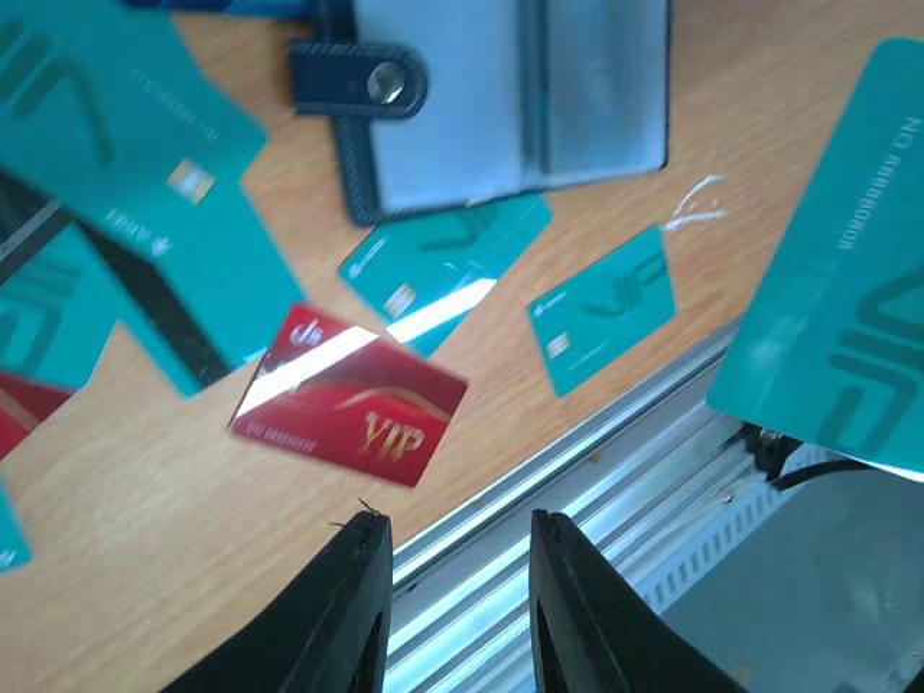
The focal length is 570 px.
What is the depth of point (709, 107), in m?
0.273
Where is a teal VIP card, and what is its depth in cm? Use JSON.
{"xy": [595, 316], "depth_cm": 27.2}
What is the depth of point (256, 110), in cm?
17.7
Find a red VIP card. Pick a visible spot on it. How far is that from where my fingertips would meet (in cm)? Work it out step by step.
Where the fingertips would meet: at (461, 542), depth ≈ 9.5 cm
Red VIP card: at (338, 396), depth ≈ 21.8 cm
Ahead = object depth - fingertip depth = 21.8 - 9.5 = 12.3 cm
Right of the fingertips ≈ -4.6 cm
Down from the fingertips ≈ -1.3 cm
Straight-line distance = √(ahead² + right² + down²) = √(12.3² + (-4.6)² + (-1.3)²) = 13.2 cm
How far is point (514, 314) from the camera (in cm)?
24.9
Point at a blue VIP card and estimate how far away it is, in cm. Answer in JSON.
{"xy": [425, 267], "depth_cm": 22.1}
